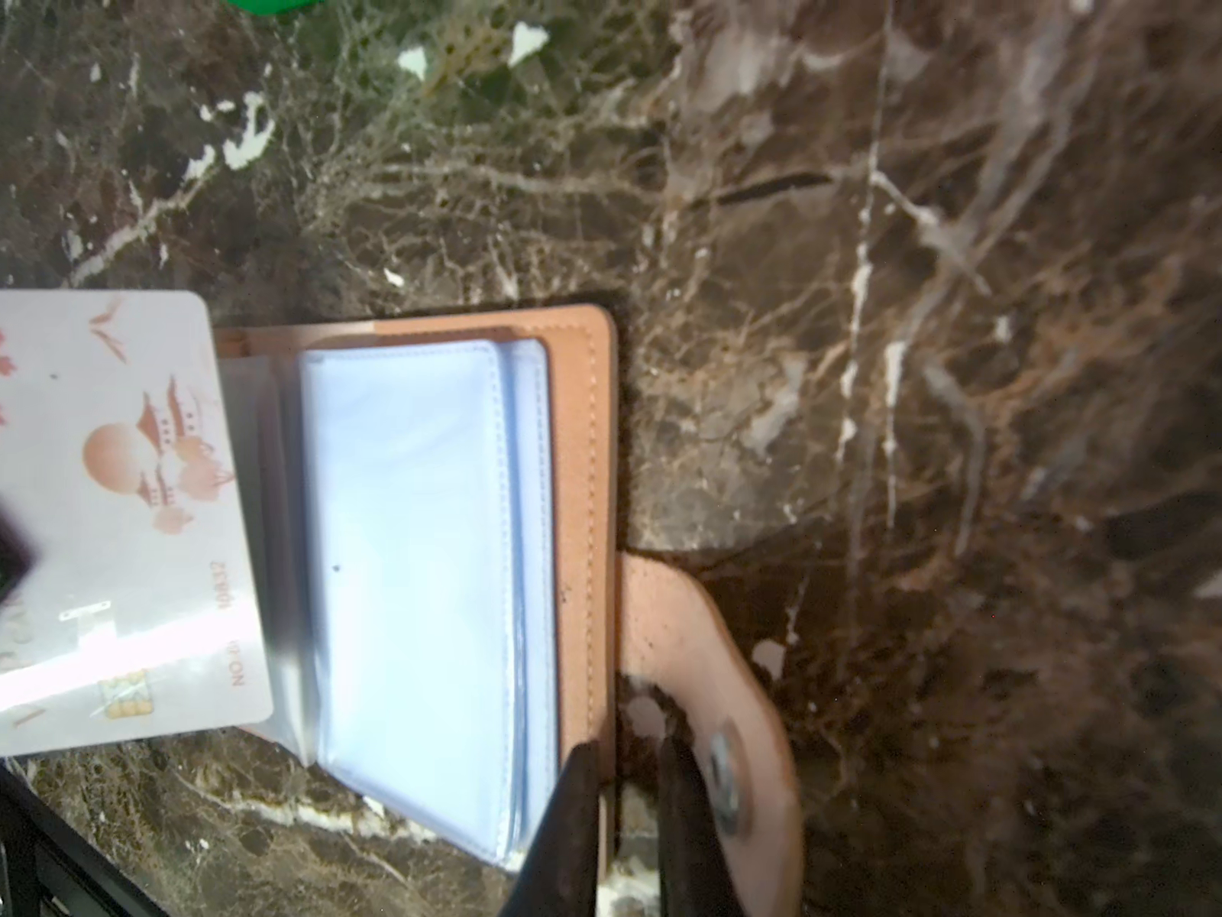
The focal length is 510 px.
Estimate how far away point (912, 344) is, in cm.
7.3
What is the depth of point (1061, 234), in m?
0.065
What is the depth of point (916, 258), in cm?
7.2
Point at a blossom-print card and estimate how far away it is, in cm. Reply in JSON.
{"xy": [57, 393], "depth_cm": 9.7}
